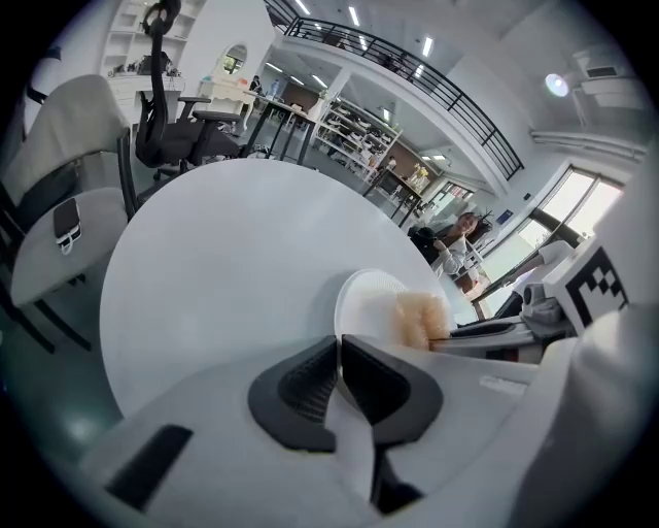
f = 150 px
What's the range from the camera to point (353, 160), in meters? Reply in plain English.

Seen from the camera, point (353, 160) lies at a depth of 3.552 m.

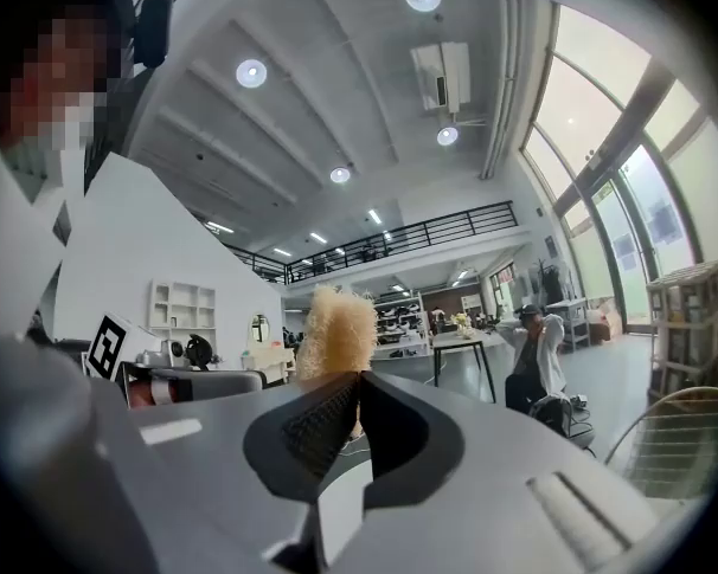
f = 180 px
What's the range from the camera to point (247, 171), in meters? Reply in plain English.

Seen from the camera, point (247, 171) lies at a depth of 3.460 m.

